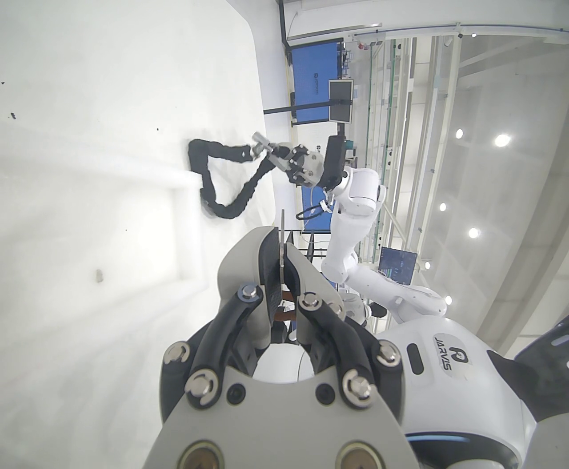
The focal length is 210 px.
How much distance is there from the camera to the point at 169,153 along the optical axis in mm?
295

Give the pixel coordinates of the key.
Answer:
(283, 226)

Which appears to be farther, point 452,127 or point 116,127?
point 452,127

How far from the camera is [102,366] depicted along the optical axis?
0.201 metres

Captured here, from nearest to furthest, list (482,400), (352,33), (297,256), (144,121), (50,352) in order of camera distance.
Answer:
(297,256) → (50,352) → (144,121) → (482,400) → (352,33)

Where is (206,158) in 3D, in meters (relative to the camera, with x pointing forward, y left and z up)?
(0.355, 0.120, 0.141)

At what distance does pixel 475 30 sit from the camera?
257.5 centimetres

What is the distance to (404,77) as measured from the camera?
394.3 centimetres

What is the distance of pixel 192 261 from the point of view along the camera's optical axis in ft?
0.937

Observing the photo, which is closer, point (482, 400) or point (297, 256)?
point (297, 256)

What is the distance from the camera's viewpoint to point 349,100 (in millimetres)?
2047

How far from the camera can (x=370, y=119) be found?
450.9 centimetres

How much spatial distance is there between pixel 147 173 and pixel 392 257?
14.939 feet

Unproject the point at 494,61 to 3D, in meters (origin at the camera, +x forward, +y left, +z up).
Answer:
(3.022, -3.556, 2.979)

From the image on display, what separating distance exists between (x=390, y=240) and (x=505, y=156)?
111.35 inches

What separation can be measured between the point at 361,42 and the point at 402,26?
73.1 centimetres

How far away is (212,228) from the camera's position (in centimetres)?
41.4

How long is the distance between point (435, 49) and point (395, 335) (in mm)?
5292
